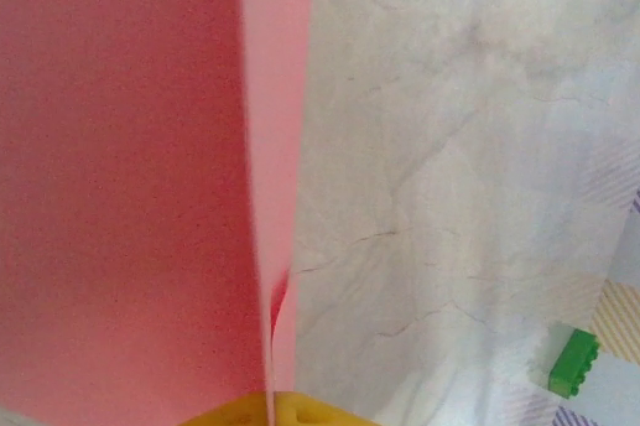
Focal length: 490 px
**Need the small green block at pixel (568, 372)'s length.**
I'd say 71 mm.

